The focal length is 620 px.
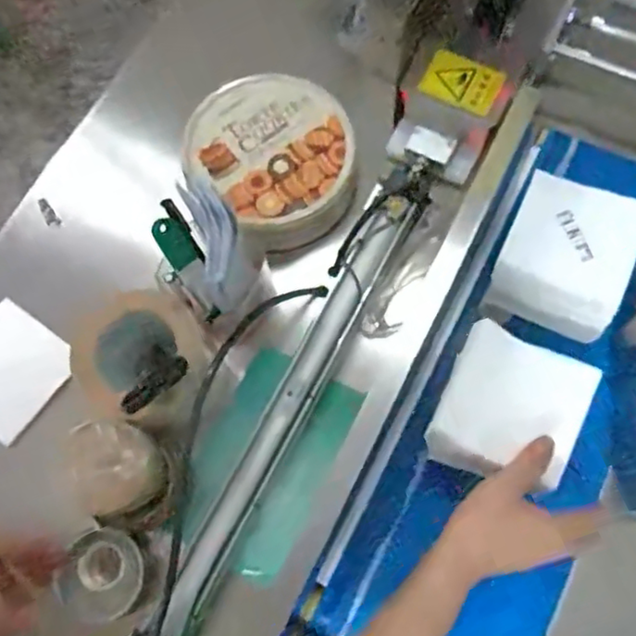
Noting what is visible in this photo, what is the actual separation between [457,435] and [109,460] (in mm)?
307

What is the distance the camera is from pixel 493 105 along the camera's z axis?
661 mm

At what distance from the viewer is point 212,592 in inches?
22.15

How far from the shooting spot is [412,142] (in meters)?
0.699

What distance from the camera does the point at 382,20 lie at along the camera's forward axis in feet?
2.469

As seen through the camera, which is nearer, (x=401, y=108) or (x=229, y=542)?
(x=229, y=542)

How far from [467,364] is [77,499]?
1.294 ft

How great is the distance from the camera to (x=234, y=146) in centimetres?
67.1

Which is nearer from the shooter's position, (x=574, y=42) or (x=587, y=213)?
(x=587, y=213)

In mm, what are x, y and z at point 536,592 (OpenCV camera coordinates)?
(207, 260, 571)

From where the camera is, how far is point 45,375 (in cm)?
66.3

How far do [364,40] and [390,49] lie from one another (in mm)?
37

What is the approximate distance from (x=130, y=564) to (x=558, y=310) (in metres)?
0.476

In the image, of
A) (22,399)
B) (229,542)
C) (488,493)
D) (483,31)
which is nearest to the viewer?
(488,493)

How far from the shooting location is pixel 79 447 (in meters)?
0.549

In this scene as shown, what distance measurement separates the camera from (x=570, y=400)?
535 mm

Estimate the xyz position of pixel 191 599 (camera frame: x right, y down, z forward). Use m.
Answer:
(-0.114, 0.253, 0.556)

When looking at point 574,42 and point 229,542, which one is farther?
point 574,42

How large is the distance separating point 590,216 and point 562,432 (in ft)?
0.676

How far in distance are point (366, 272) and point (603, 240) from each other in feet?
0.753

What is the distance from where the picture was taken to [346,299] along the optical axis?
63.8cm

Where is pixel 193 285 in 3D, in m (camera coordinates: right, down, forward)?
(-0.118, -0.031, 0.600)

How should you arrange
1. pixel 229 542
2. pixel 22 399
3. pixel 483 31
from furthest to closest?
pixel 483 31, pixel 22 399, pixel 229 542
